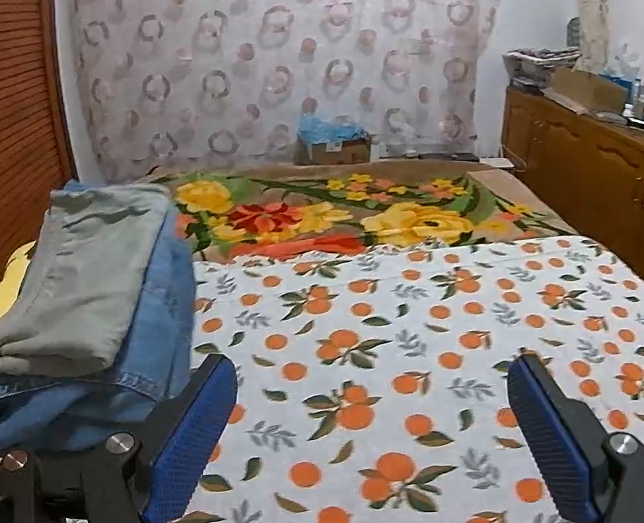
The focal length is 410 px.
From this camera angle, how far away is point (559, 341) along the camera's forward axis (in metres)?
0.33

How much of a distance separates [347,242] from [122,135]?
1.62m

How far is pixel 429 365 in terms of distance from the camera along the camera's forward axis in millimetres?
325

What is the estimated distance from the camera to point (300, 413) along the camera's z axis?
29.3cm

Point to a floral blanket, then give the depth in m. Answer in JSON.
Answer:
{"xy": [355, 209], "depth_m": 1.193}

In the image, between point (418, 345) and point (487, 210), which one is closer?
point (418, 345)

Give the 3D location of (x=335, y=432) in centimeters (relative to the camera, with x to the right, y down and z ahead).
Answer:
(0.7, 12.3, 27.7)

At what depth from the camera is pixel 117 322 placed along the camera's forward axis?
0.803ft

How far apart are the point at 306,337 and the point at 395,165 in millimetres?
1274

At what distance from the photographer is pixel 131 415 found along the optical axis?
9.15 inches

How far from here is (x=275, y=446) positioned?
0.27 metres

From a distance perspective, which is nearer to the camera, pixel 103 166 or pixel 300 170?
pixel 300 170

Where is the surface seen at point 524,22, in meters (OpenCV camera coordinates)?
(1.103, -1.359, 1.811)

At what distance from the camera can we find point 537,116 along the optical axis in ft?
5.90

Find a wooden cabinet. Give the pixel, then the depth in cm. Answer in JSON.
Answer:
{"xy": [633, 183], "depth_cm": 122.1}

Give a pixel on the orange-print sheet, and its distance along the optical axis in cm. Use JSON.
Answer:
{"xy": [382, 407], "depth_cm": 29.3}

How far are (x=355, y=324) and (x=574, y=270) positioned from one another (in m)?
0.28

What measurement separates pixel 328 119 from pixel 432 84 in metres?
0.59

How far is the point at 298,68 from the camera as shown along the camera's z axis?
1.90 metres
